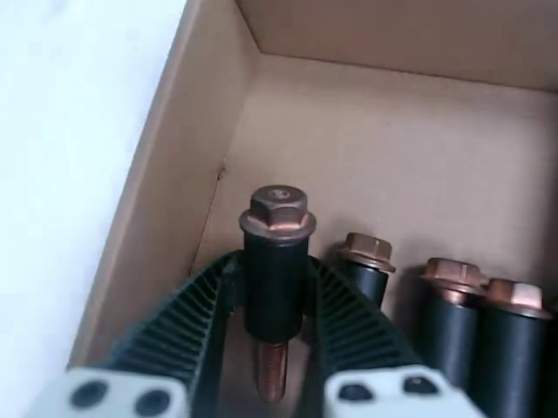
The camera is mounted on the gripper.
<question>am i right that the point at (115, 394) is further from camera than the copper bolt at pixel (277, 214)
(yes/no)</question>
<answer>no</answer>
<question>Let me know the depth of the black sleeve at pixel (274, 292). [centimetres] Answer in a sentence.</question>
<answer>Looking through the camera, the black sleeve at pixel (274, 292) is about 12.0 centimetres away.</answer>
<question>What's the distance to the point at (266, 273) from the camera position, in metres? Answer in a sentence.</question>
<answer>The camera sees the point at (266, 273) at a depth of 0.118 metres.</answer>
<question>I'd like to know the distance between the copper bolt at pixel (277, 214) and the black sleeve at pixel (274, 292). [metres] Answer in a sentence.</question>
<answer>The Euclidean distance from the copper bolt at pixel (277, 214) to the black sleeve at pixel (274, 292) measures 0.025 metres.</answer>
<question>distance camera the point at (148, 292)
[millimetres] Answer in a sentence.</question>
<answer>The point at (148, 292) has a depth from the camera of 134 millimetres.</answer>
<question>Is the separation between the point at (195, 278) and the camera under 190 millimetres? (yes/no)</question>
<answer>yes</answer>
